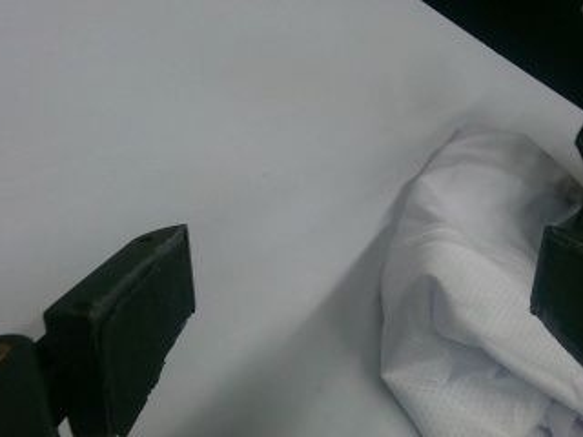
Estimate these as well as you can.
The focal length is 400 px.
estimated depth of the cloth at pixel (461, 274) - 5.5 inches
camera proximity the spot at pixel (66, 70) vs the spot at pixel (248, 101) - The spot at pixel (66, 70)
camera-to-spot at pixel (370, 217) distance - 7.9 inches
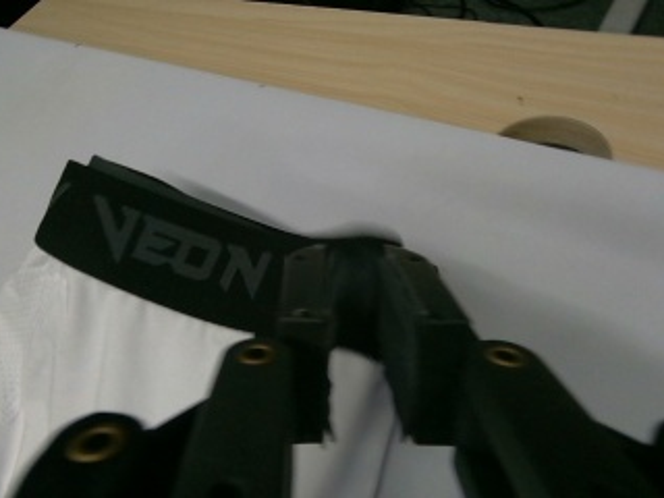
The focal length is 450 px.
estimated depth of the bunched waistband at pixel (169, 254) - 6.2 inches
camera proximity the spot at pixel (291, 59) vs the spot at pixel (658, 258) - The spot at pixel (658, 258)
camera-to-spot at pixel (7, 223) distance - 9.7 inches
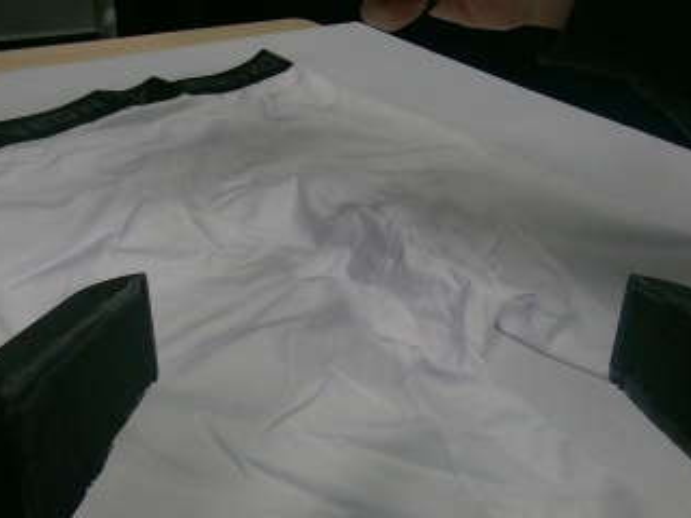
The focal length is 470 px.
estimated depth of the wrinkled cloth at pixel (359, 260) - 9.9 inches
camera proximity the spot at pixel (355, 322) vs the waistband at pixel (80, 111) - The spot at pixel (355, 322)
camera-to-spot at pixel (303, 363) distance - 7.7 inches
